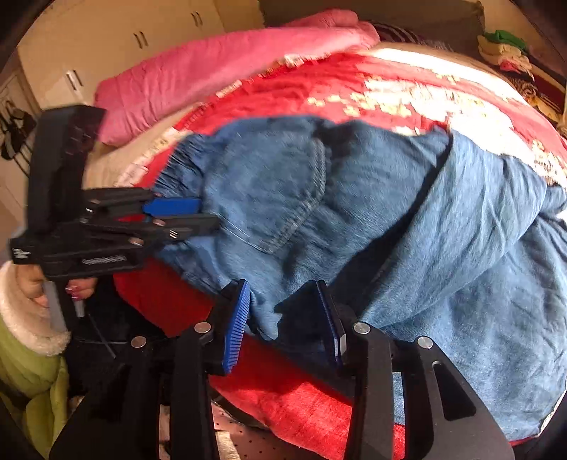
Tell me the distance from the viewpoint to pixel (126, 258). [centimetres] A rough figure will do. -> 11 cm
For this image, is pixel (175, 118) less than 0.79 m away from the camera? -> yes
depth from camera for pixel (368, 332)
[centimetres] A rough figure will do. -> 7 cm
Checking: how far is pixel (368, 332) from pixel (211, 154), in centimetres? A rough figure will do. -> 19 cm
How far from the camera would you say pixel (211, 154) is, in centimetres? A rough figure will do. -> 19 cm
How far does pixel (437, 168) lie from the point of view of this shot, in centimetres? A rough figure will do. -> 11 cm
